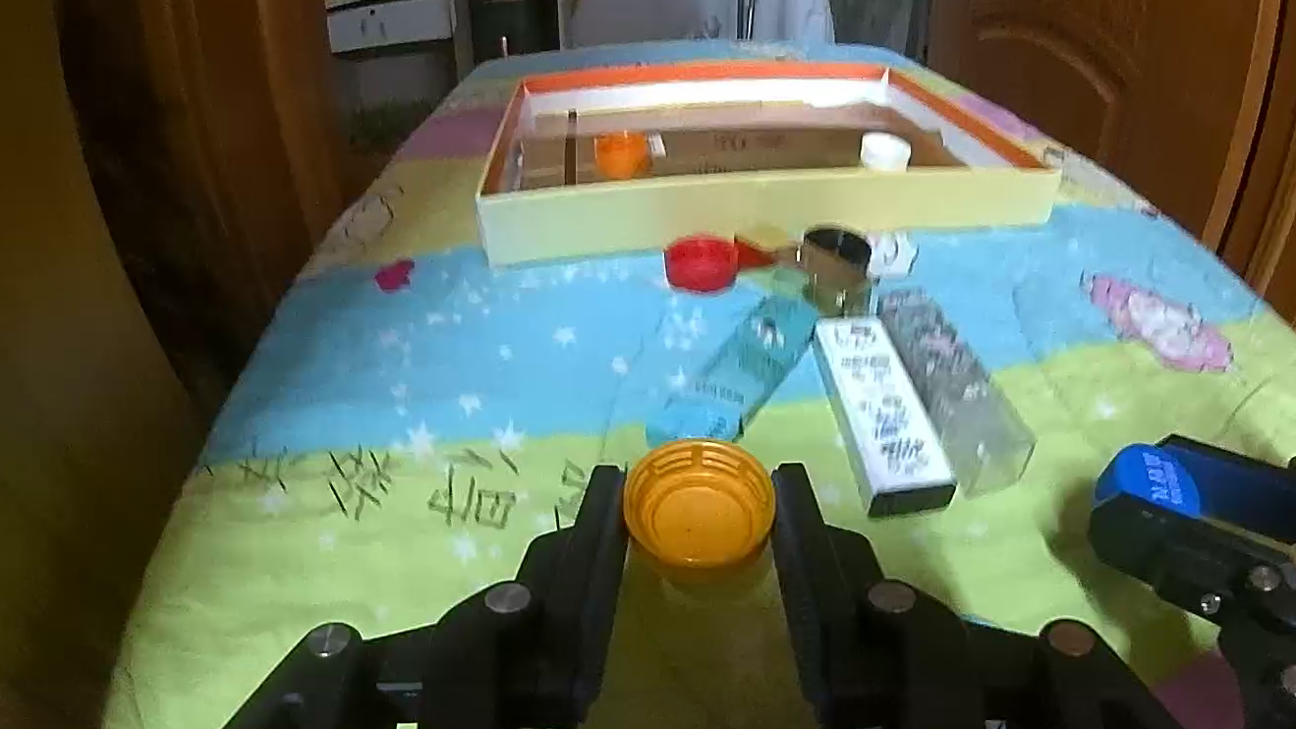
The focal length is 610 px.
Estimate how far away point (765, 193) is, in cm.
25.6
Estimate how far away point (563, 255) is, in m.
0.256
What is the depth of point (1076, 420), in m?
0.178
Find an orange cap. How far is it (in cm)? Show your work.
Pixel: (695, 501)
Opposite edges: (623, 505), (773, 505)
Size in pixels = 773 − 623 = 150 px
Real size ≈ 2.8 cm
Depth = focal length × real size ÷ size in pixels = 610 × 2.8 ÷ 150 = 11.4 cm
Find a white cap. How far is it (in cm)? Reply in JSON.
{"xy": [885, 151], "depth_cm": 33.3}
